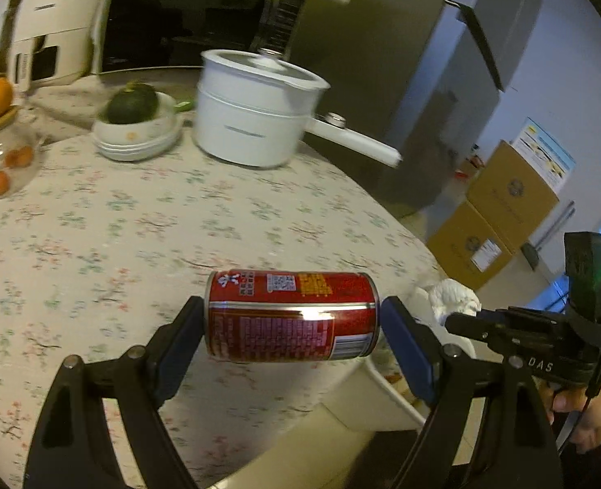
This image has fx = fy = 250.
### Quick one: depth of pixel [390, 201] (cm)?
~78.8 cm

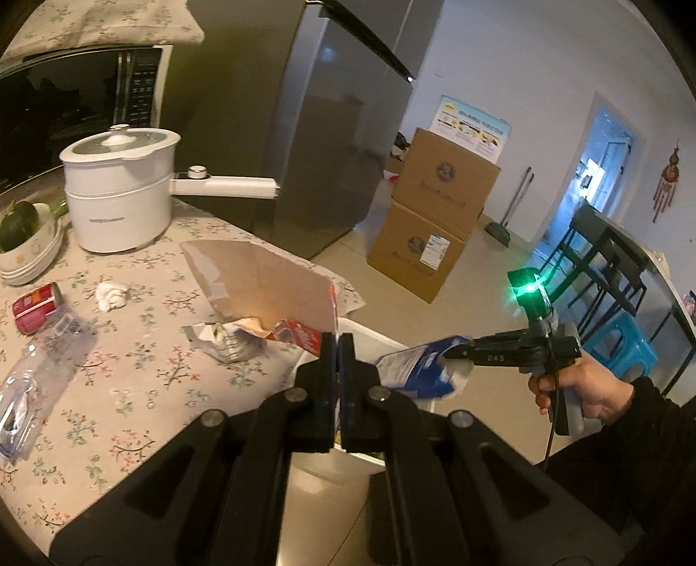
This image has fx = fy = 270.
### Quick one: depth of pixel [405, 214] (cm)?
~97.1 cm

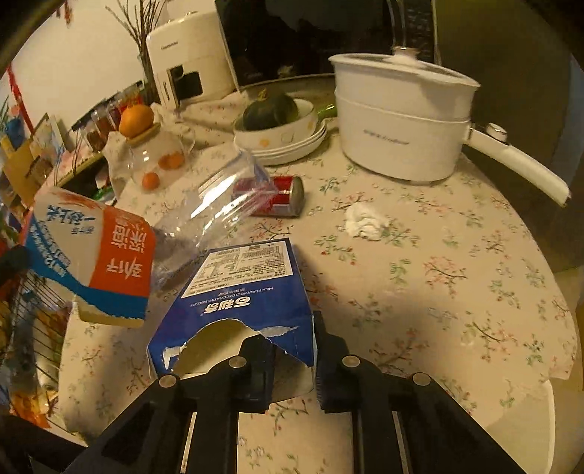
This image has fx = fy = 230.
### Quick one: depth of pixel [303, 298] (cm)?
~11.4 cm

